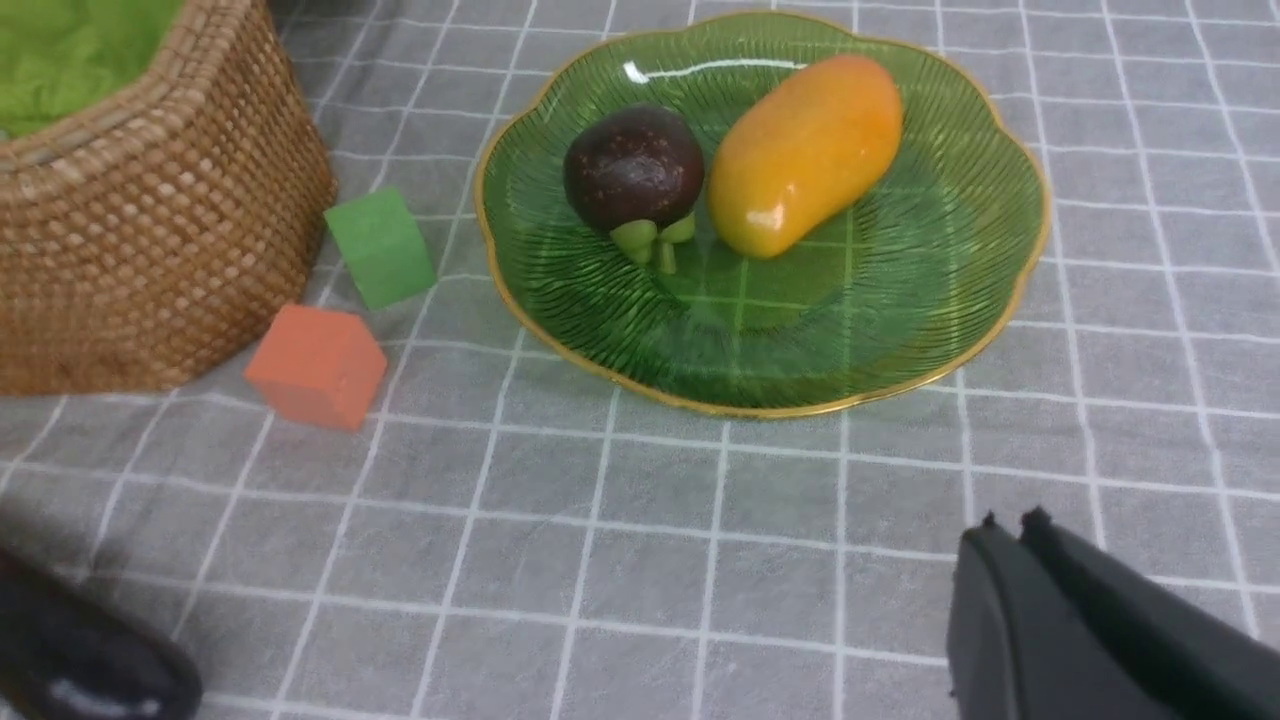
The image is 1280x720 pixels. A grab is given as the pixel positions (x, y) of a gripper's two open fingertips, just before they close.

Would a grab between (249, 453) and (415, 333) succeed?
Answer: Yes

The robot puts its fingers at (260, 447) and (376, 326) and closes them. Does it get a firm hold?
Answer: Yes

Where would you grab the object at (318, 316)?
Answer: [[255, 467], [389, 311]]

